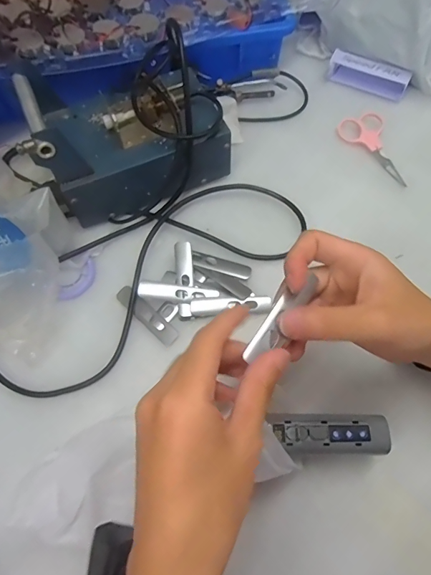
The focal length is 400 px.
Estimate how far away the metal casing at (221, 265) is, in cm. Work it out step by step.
Opposite edges: (192, 257), (251, 274)
True size ≈ 6.4 cm
Apparent size = sqrt((251 - 192)^2 + (274 - 257)^2) = 61 px
Distance from the camera = focal length * true size / apparent size = 400 * 6.4 / 61 = 42.0 cm
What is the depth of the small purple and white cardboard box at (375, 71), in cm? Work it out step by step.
Opposite edges: (329, 62), (406, 87)
True size ≈ 10.4 cm
Apparent size = sqrt((406 - 329)^2 + (87 - 62)^2) = 81 px
Distance from the camera = focal length * true size / apparent size = 400 * 10.4 / 81 = 51.4 cm
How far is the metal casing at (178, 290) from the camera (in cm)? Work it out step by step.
Opposite edges: (137, 290), (218, 297)
True size ≈ 8.0 cm
Apparent size = sqrt((218 - 137)^2 + (297 - 290)^2) = 81 px
Distance from the camera = focal length * true size / apparent size = 400 * 8.0 / 81 = 39.5 cm
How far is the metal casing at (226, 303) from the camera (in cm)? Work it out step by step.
Opposite edges: (190, 308), (271, 304)
True size ≈ 8.0 cm
Apparent size = sqrt((271 - 190)^2 + (308 - 304)^2) = 81 px
Distance from the camera = focal length * true size / apparent size = 400 * 8.0 / 81 = 39.5 cm
